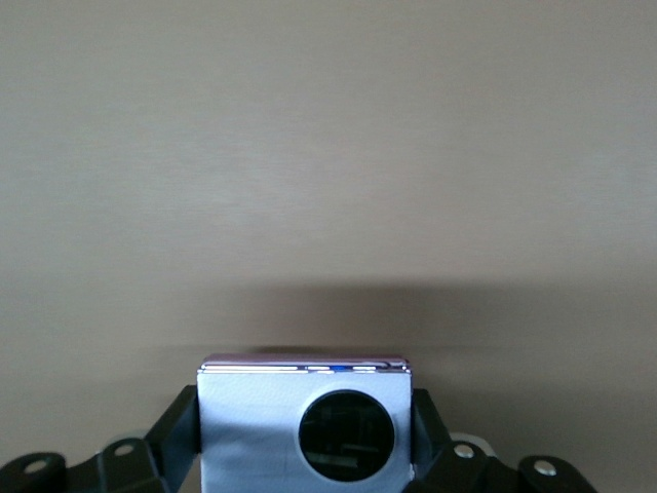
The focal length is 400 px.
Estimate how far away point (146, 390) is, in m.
0.18
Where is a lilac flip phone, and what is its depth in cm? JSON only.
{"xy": [305, 431], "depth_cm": 13.5}
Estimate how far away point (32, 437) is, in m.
0.18
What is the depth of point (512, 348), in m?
0.18
